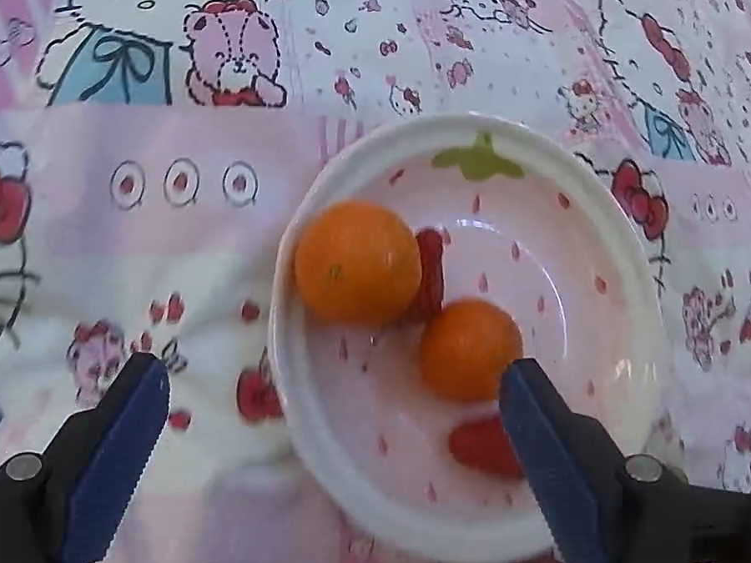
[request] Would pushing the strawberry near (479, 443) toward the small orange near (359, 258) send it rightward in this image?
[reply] no
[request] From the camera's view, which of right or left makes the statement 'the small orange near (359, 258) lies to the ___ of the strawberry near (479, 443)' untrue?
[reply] right
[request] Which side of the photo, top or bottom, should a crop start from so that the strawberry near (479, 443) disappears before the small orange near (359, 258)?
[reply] bottom
